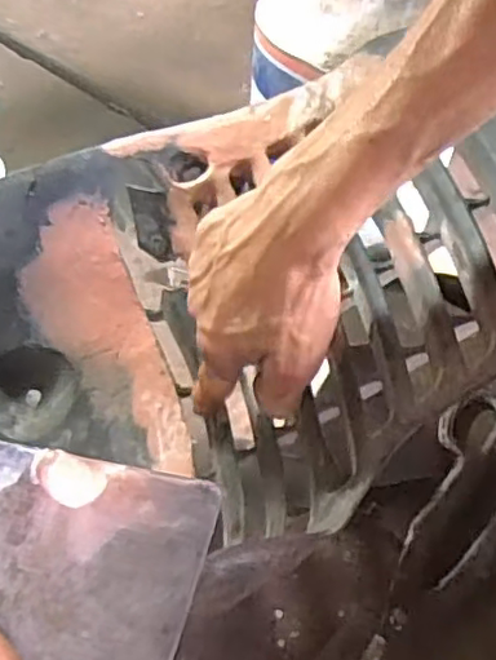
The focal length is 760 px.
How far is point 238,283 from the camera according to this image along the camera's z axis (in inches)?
14.05

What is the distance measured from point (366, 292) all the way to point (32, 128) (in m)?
0.449

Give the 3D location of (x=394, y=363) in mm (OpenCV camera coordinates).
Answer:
(73, 17, 382)

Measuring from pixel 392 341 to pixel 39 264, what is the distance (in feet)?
0.773

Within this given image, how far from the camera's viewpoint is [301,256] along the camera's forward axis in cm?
33.5

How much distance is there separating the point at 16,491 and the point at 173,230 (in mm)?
295

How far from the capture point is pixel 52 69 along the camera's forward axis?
2.580 ft

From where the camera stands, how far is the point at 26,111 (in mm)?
740

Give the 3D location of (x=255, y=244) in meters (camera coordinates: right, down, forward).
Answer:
(0.003, -0.039, 0.347)

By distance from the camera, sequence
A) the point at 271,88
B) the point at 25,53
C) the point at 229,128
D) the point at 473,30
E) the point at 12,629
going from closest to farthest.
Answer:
the point at 12,629 < the point at 473,30 < the point at 229,128 < the point at 271,88 < the point at 25,53

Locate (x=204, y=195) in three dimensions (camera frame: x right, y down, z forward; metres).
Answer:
(-0.027, -0.085, 0.470)

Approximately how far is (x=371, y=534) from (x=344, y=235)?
0.875ft

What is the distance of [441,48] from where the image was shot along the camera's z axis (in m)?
0.300

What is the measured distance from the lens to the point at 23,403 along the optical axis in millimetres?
508

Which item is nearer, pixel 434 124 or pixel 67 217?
pixel 434 124

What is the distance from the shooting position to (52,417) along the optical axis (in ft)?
1.627

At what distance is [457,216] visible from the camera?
1.253 feet

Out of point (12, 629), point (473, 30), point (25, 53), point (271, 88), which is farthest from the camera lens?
point (25, 53)

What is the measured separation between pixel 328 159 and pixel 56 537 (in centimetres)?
19.7

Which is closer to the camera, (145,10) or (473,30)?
(473,30)

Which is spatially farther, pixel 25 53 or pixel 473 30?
pixel 25 53

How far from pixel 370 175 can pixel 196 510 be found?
0.172 metres

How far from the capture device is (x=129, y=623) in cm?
19.5
